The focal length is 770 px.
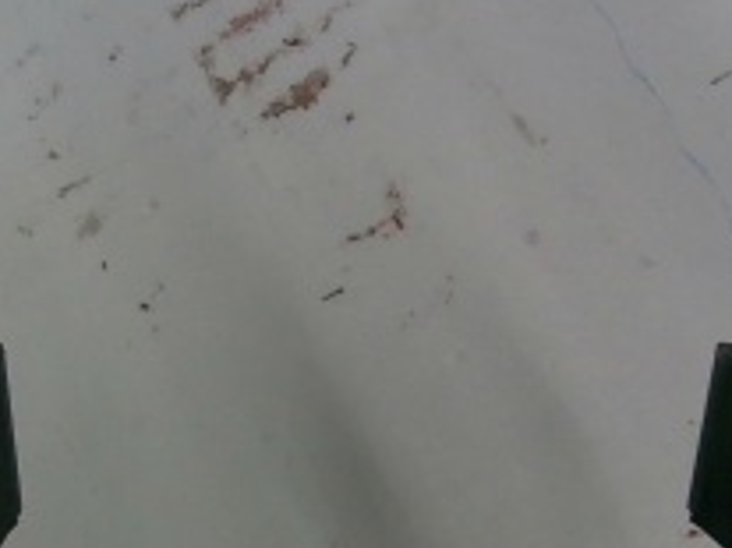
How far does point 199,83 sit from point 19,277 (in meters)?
0.060

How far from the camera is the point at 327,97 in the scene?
168 millimetres

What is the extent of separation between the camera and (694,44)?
16.5 centimetres

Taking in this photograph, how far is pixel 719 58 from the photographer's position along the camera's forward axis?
16.4 centimetres

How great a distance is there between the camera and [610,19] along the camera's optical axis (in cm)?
16.7

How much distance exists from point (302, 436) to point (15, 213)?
0.083 metres

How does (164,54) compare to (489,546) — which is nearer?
(489,546)

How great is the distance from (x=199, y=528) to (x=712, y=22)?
0.480ft

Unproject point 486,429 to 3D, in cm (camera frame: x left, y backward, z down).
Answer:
(-2.3, -15.4, 3.1)

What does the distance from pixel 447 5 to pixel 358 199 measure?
46 mm

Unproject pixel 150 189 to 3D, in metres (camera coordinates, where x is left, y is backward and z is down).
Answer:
(0.048, -0.168, -0.019)

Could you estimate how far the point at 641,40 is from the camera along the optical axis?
0.166 metres

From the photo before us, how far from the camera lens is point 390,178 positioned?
0.539 ft

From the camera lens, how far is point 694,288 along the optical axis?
0.156 m

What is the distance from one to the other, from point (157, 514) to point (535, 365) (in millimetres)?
84

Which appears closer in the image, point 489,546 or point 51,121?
point 489,546

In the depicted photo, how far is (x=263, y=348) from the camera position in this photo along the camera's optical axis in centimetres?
16.0

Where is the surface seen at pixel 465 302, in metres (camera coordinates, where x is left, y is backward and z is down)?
(-0.020, -0.159, 0.006)

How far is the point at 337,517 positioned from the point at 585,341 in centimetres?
6.0

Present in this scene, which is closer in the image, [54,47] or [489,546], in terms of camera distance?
[489,546]

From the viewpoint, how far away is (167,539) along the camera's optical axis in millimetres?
154
